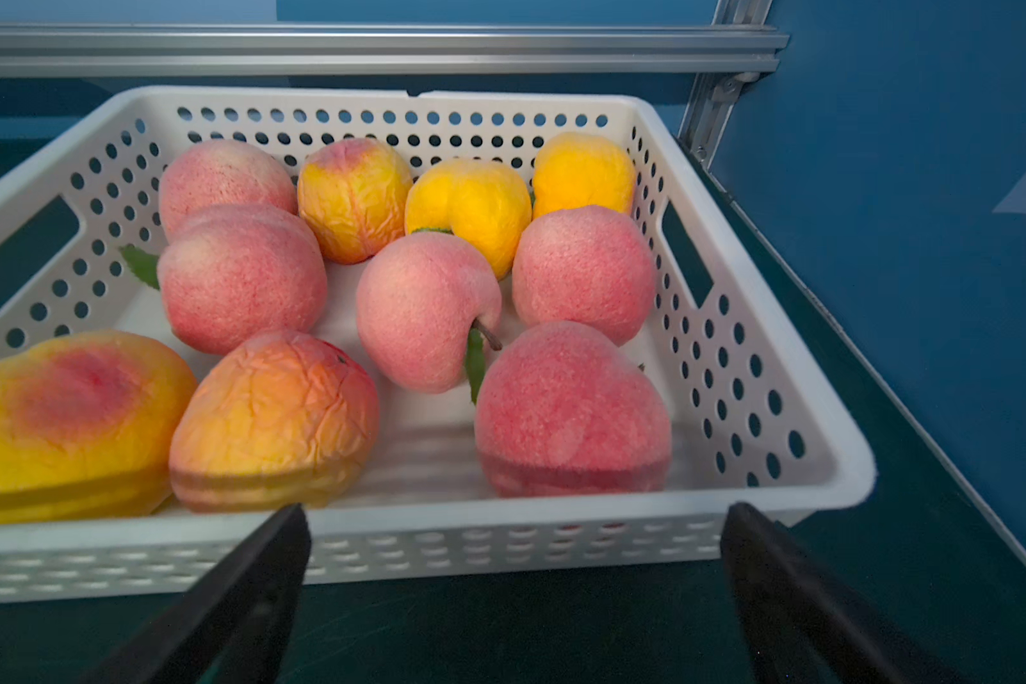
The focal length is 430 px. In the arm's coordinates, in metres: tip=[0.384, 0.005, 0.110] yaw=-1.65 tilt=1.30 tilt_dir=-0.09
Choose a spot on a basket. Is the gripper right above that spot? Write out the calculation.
Basket: pixel (767, 442)
Going straight down, the gripper lands at: (499, 645)
Offset right in the picture ≈ 0.095 m
Offset up in the picture ≈ 0.047 m
Picture right, in the arm's axes = (cos(yaw), sin(yaw)) = (cos(-1.65), sin(-1.65)) = (-0.079, -0.997)
Picture up, in the arm's axes = (-sin(yaw), cos(yaw)) = (0.997, -0.079)
Move = offset right × picture right + offset up × picture up = 0.095 × (-0.079, -0.997) + 0.047 × (0.997, -0.079) = (0.039, -0.098) m
Goal = tip + move = (0.384, 0.005) + (0.039, -0.098) = (0.423, -0.093) m
Distance to move = √(0.039² + (-0.098)²) = 0.105 m
Lined up (within 0.02 m)? 0.105 ≥ 0.02, so no
